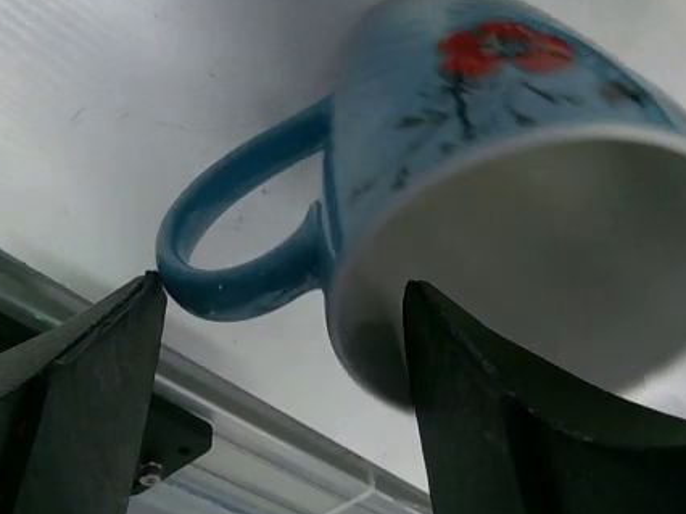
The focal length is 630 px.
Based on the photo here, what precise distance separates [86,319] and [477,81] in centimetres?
8.7

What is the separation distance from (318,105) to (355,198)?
0.07 meters

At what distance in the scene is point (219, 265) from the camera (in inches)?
9.74

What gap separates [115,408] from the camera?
0.12m

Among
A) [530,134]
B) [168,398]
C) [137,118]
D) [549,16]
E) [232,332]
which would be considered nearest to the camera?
[530,134]

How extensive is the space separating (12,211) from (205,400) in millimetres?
128

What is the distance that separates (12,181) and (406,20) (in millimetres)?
145

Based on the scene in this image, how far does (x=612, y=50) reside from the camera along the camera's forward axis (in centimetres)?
20.3

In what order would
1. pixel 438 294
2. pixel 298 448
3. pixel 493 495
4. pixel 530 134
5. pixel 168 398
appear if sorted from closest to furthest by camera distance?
1. pixel 493 495
2. pixel 530 134
3. pixel 438 294
4. pixel 168 398
5. pixel 298 448

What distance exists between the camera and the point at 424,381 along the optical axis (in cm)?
13.1

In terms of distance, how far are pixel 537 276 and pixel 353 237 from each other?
2.87 inches

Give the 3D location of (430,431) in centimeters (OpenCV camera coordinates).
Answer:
(1.7, 3.3, 12.5)

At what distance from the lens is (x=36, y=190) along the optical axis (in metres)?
0.21

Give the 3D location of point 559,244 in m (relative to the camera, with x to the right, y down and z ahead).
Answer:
(0.057, -0.004, 0.170)

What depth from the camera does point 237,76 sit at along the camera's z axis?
19.5 centimetres

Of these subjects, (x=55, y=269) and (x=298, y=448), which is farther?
(x=298, y=448)

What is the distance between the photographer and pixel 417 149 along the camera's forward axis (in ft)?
0.39

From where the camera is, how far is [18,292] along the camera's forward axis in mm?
246

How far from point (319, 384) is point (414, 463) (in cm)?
9.3

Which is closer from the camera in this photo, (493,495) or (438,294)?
(493,495)

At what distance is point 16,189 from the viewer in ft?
0.70

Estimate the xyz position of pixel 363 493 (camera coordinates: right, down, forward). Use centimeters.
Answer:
(1.1, 13.5, 37.1)

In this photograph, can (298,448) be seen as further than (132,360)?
Yes
